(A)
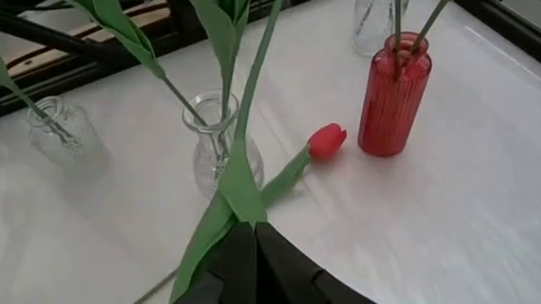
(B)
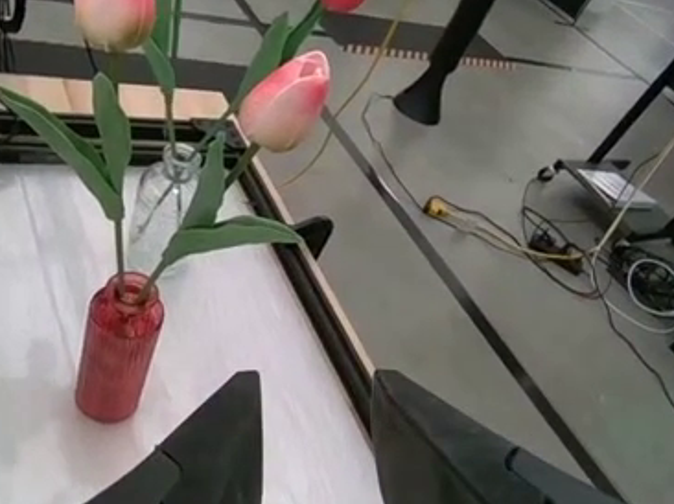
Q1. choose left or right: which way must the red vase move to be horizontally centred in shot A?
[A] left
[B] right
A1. A

